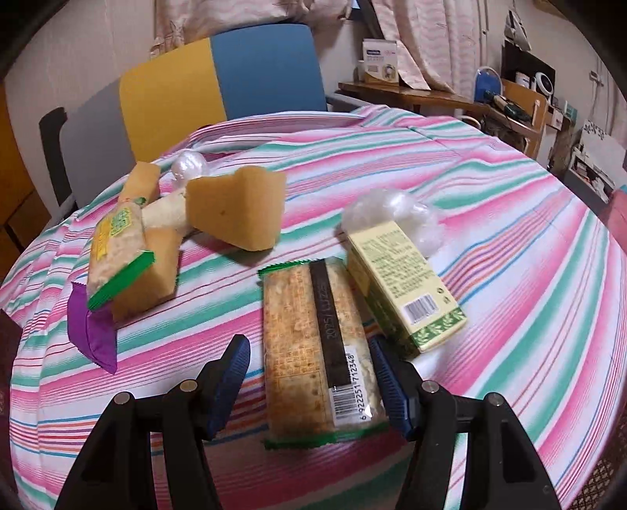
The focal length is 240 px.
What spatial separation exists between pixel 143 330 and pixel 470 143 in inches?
21.23

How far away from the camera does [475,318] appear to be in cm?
12.2

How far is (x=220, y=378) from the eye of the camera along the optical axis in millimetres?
80

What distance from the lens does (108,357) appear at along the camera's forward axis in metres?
0.119

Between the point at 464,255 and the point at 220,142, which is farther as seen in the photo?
the point at 220,142

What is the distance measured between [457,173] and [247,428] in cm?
30.2

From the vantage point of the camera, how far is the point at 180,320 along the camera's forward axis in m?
0.149

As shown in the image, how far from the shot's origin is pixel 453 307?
0.307 ft

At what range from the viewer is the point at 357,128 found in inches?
14.71

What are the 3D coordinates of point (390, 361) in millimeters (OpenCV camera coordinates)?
(36, 37, 94)

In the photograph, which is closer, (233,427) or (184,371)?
(233,427)

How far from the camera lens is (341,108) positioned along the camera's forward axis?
2.207 ft

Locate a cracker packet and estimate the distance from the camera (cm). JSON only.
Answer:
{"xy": [316, 349], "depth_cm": 10.8}

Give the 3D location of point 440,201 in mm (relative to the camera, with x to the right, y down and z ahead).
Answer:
(121, -66, 188)

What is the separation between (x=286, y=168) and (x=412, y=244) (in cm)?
20.8

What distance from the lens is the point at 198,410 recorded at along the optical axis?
0.065m

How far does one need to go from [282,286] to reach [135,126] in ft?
3.035
